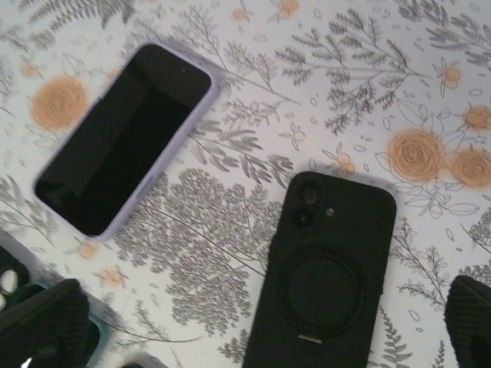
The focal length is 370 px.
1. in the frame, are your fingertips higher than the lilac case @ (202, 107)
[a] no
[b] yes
[a] no
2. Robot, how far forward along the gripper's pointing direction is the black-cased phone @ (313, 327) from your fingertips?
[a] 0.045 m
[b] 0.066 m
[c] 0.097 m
[c] 0.097 m
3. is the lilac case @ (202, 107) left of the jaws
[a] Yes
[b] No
[a] Yes
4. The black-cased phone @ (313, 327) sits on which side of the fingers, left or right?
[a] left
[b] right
[b] right
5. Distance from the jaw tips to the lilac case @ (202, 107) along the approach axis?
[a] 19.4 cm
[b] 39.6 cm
[a] 19.4 cm
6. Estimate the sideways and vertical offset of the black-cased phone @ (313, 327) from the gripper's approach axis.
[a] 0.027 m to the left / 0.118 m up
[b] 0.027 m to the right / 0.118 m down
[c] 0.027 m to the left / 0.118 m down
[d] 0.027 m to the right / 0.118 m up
[b] 0.027 m to the right / 0.118 m down
